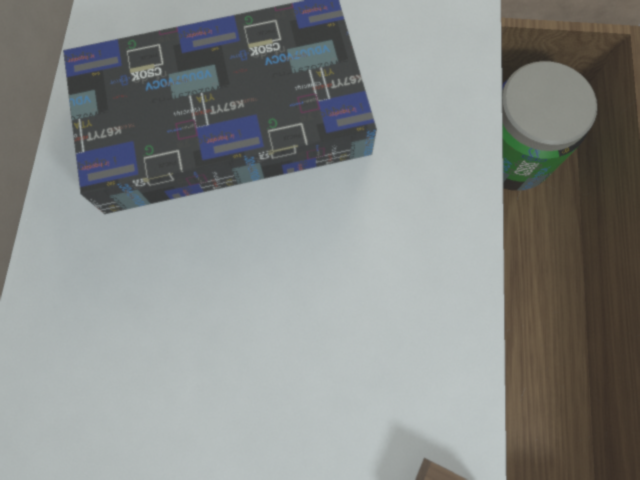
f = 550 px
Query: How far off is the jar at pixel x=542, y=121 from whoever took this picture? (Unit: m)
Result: 0.410 meters.
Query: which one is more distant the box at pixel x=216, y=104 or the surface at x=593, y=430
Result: The surface at x=593, y=430.
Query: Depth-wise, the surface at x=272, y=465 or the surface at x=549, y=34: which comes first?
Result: The surface at x=272, y=465.
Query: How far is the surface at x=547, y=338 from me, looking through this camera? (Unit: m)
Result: 0.458 meters.
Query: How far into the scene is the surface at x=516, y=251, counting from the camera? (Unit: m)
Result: 0.480 meters.
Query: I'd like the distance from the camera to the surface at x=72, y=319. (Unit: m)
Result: 0.329 meters.
